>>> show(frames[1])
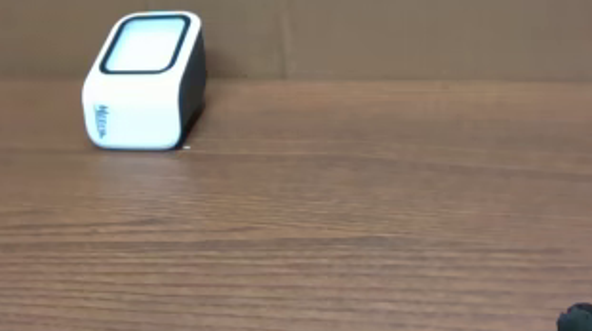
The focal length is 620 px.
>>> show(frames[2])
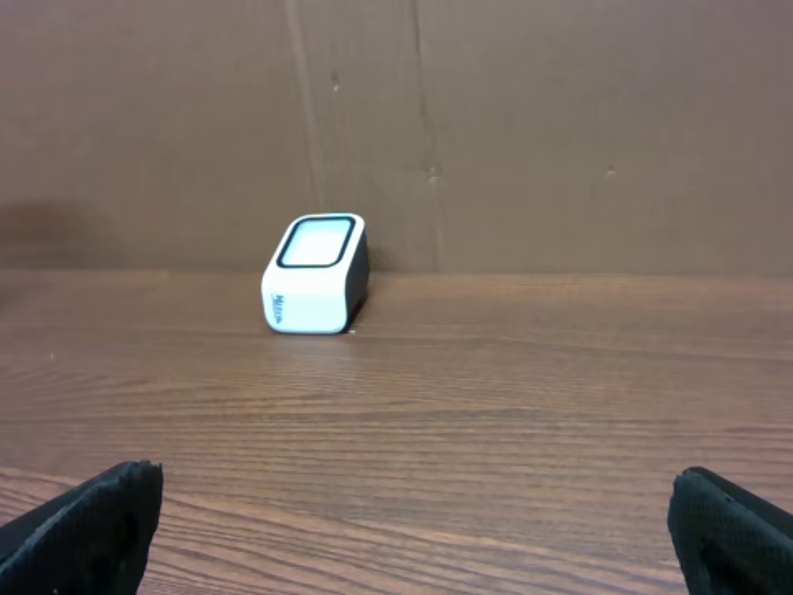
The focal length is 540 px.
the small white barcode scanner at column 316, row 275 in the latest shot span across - 0.109 metres
